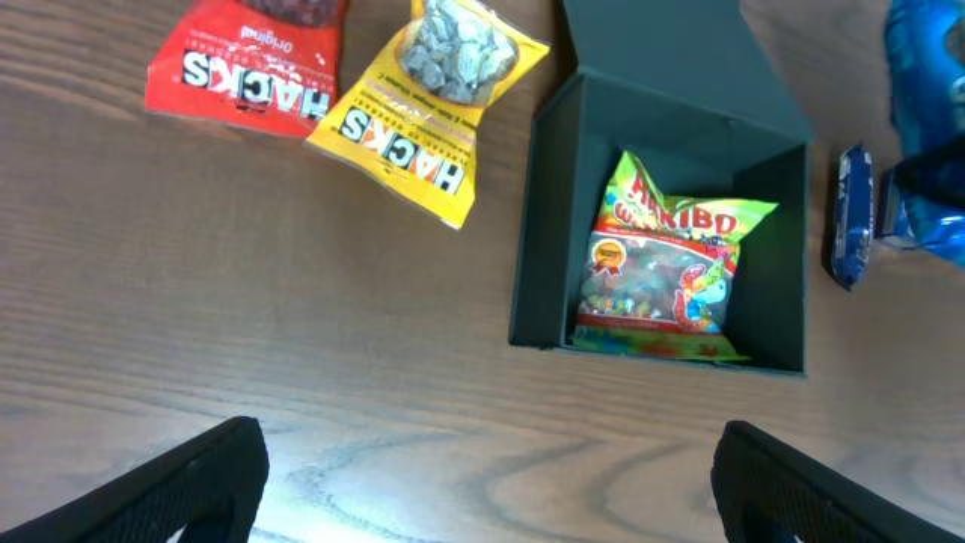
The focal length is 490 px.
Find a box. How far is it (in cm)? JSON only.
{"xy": [674, 97], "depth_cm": 33.7}
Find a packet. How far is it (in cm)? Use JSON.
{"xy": [243, 70], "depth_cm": 30.8}
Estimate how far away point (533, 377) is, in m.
0.367
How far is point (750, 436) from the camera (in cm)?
8.4
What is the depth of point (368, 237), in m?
0.343
